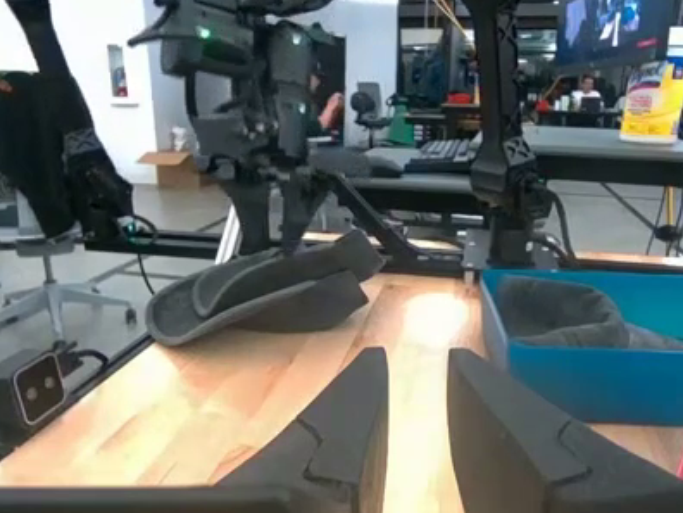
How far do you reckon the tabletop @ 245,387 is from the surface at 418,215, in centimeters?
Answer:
68.5 cm
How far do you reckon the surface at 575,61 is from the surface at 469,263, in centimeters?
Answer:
72.7 cm
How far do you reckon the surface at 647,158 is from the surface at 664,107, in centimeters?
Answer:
14.5 cm
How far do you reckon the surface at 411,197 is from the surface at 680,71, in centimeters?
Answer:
54.9 cm
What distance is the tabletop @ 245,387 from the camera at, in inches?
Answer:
19.3 in
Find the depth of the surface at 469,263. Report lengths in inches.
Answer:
29.5 in
